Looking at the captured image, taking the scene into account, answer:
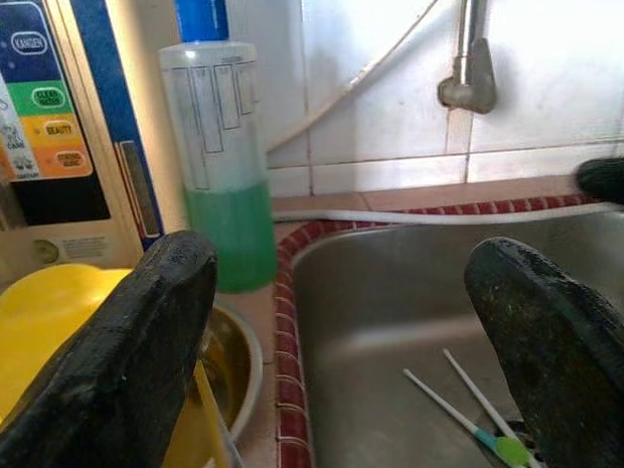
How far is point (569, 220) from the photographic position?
0.426 metres

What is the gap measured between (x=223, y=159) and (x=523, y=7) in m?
0.379

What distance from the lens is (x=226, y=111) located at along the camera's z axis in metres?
0.253

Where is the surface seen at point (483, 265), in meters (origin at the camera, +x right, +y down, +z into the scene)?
(0.042, 0.008, 0.098)

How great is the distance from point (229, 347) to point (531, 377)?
0.182 m

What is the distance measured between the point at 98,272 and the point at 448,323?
0.379 metres

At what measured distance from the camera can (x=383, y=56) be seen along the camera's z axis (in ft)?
1.320

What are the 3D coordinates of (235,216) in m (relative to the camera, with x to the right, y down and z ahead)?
(-0.054, -0.012, 0.285)

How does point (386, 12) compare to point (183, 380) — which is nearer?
point (183, 380)

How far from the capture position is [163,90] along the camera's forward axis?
25.6 cm

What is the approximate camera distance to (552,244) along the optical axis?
0.439 m

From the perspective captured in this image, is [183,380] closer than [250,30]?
Yes

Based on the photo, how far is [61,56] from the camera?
0.237 meters

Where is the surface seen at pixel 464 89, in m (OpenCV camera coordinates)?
(0.152, -0.145, 0.398)

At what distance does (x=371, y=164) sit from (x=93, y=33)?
1.046ft

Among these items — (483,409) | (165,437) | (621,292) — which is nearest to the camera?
(165,437)

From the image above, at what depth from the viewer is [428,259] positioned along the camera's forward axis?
1.432ft

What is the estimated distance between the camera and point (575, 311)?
0.069 meters

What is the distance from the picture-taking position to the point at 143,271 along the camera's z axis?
3.02 inches

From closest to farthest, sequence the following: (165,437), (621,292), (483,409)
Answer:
(165,437)
(483,409)
(621,292)

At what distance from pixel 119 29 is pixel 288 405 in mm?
234

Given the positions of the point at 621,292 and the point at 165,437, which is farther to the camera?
the point at 621,292

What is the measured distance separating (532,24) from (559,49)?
0.045 m
